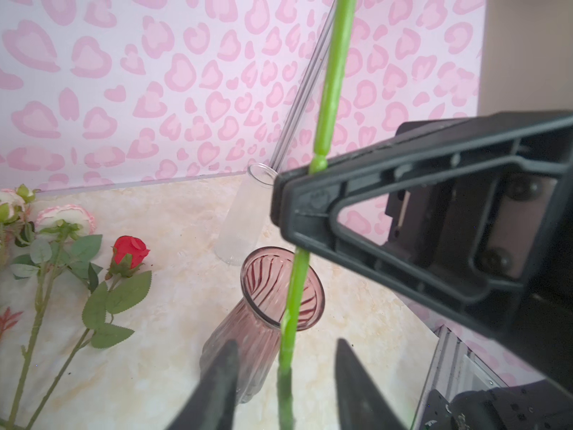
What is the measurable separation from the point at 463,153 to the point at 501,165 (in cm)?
1.2

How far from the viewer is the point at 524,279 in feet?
0.234

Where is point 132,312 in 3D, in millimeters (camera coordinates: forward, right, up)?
(374, -241, -143)

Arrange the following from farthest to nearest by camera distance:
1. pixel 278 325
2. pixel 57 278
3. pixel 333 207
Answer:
pixel 57 278, pixel 278 325, pixel 333 207

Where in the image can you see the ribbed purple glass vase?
[266, 316]

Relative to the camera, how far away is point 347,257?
7.1cm

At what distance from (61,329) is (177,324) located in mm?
146

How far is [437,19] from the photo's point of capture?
0.562 metres

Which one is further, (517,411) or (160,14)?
(160,14)

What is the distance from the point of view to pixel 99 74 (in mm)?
430

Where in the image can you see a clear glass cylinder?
[244, 219]

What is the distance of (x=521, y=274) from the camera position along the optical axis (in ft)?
0.234

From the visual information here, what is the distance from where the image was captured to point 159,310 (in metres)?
0.394

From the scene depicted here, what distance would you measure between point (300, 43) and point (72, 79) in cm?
54.7

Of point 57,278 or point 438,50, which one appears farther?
point 438,50

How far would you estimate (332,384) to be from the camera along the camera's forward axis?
425 mm

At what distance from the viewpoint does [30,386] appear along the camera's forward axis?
0.276m

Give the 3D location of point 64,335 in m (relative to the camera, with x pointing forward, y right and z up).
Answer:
(0.322, -0.299, -0.152)

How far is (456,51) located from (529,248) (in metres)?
0.682

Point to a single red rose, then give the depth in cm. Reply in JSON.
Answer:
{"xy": [130, 251], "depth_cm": 39.7}
